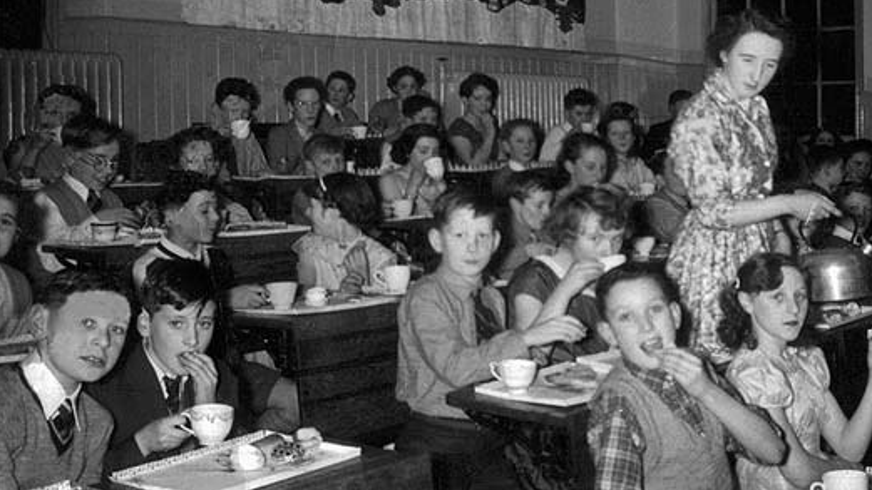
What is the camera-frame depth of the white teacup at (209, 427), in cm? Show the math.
Opposite edges: (183, 414), (234, 414)
Actual size across the line of sight ≈ 10.8 cm
Size in pixels = 234 − 183 = 51 px
Focal length ≈ 1180 px
Depth = focal length × actual size ÷ size in pixels = 1180 × 10.8 ÷ 51 = 249.9 cm
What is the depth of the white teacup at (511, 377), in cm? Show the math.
Opposite edges: (491, 371), (537, 371)
Actual size across the line of sight ≈ 11.9 cm
Size in pixels = 537 − 491 = 46 px
Depth = focal length × actual size ÷ size in pixels = 1180 × 11.9 ÷ 46 = 305.3 cm
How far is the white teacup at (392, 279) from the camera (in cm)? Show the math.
Opposite edges: (375, 279), (410, 279)
Actual size across the line of sight ≈ 13.7 cm
Size in pixels = 410 − 375 = 35 px
Depth = focal length × actual size ÷ size in pixels = 1180 × 13.7 ÷ 35 = 461.9 cm
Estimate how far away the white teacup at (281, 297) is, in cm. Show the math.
Opposite edges: (265, 291), (297, 291)
Actual size across the line of sight ≈ 11.5 cm
Size in pixels = 297 − 265 = 32 px
Depth = focal length × actual size ÷ size in pixels = 1180 × 11.5 ÷ 32 = 424.1 cm
